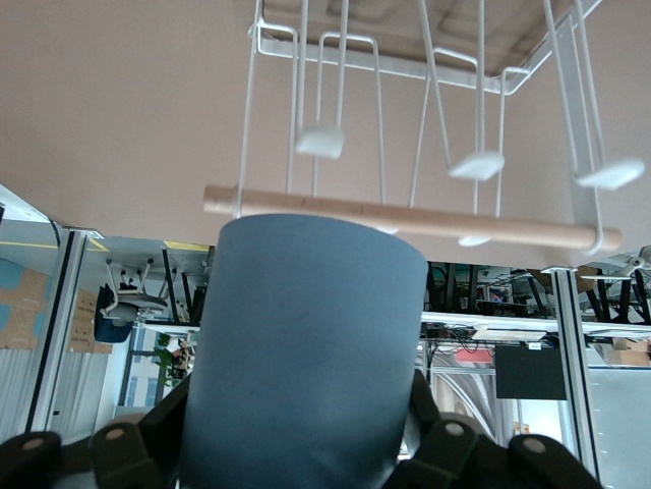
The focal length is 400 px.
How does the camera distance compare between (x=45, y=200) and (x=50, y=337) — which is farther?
(x=50, y=337)

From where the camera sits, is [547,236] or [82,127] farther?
[82,127]

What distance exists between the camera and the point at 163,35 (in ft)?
1.05

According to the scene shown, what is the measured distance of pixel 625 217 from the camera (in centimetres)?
65.5

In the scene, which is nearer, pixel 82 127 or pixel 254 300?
pixel 254 300

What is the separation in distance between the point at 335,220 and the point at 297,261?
0.047 feet

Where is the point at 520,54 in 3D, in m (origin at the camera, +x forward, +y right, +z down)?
(0.328, 0.161, -0.163)

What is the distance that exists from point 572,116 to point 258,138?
1.053 ft

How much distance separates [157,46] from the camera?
0.33 metres

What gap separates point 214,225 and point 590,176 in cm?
66.7

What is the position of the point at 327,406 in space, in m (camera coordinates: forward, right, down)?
(0.096, 0.000, 0.039)

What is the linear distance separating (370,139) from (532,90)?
0.17 metres

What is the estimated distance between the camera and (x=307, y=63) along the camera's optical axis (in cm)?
34.9

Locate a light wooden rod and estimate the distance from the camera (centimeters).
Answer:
(407,216), 22.1 centimeters

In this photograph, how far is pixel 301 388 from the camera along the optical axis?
0.313 feet

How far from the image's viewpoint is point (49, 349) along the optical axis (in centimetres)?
75.4

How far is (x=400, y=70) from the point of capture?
13.62 inches

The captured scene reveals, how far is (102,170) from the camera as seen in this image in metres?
0.56
